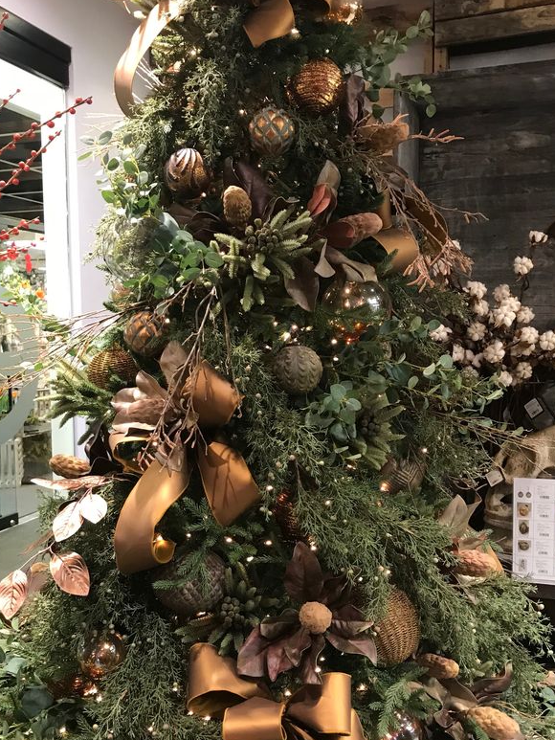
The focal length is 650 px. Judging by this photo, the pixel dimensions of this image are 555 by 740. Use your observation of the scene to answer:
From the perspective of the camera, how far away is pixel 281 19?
0.83 meters

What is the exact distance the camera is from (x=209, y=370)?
0.78 metres

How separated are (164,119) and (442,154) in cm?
155

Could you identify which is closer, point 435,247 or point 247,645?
point 247,645

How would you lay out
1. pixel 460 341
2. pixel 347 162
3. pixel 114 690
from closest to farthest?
pixel 114 690, pixel 347 162, pixel 460 341

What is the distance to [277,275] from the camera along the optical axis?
0.82 meters

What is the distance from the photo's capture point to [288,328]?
2.77 feet

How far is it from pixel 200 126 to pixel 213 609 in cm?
62

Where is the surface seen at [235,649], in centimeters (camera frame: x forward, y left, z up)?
(78, 5, -34)

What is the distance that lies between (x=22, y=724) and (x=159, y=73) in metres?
0.89

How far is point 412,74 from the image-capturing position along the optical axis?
87.0 inches

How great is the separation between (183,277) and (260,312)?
4.9 inches

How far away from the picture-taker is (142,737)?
2.43 feet

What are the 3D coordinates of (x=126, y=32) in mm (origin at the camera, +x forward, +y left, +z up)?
(2090, 479, 1070)

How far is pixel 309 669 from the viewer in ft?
2.43

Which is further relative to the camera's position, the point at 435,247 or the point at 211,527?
the point at 435,247

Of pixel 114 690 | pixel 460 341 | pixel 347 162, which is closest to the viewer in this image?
pixel 114 690

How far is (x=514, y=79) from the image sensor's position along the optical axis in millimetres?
1900

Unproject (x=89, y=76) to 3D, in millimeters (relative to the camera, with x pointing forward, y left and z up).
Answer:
(1916, 550, 857)

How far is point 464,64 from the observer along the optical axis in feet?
6.98

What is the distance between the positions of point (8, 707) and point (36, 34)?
1571mm

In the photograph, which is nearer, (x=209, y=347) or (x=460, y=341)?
(x=209, y=347)

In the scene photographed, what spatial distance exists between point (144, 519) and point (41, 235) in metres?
1.35
